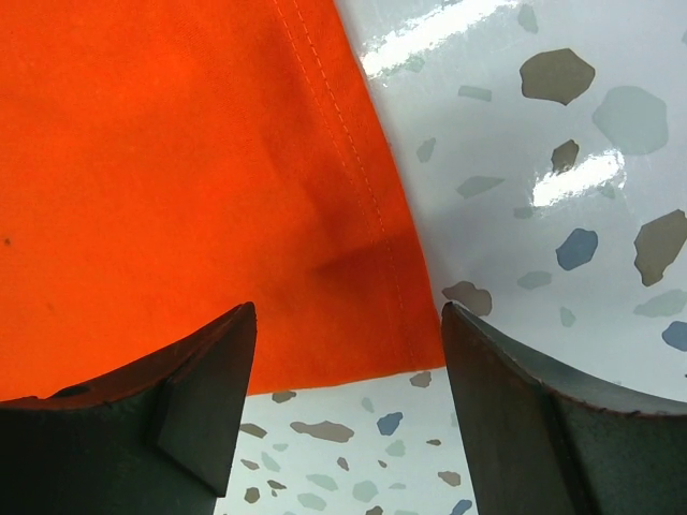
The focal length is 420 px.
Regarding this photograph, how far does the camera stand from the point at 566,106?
13.2 cm

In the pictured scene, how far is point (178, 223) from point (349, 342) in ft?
0.288

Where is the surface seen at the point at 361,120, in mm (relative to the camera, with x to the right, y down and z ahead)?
(3, -50, 146)

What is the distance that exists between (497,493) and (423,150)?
0.105 meters

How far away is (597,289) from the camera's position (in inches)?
5.89

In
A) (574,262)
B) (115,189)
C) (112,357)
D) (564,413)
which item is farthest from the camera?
(112,357)

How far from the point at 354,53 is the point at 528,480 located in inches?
5.14

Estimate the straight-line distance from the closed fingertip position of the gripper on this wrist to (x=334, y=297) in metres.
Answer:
0.025

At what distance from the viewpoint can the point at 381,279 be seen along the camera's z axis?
0.166 m

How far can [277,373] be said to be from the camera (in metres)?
0.195

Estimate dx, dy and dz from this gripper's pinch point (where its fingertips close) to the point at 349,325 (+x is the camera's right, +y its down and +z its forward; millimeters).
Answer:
(0, 8, 27)

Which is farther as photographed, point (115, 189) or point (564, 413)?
point (115, 189)

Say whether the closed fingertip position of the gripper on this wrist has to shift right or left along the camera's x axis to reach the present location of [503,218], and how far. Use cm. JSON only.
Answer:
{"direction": "right", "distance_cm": 5.5}

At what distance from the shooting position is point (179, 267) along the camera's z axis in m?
0.185

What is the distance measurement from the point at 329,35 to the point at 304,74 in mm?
15

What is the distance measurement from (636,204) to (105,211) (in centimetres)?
20.6

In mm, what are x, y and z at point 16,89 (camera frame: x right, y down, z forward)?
(-137, -71, 171)

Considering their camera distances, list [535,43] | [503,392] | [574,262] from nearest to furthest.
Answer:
[503,392] → [535,43] → [574,262]

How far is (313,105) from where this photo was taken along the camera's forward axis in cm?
14.7

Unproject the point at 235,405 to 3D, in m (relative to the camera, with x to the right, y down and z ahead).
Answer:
(-0.034, 0.041, 0.123)

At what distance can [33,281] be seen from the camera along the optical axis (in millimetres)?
208

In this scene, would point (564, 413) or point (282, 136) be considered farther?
point (282, 136)

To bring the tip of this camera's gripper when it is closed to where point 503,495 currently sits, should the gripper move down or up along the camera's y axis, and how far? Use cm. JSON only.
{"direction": "down", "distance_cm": 3.2}

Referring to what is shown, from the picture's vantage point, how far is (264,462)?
22.0 centimetres

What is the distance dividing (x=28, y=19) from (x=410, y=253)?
170mm

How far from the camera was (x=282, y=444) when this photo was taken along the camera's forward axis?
212 mm

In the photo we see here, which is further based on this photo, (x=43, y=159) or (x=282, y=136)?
(x=43, y=159)
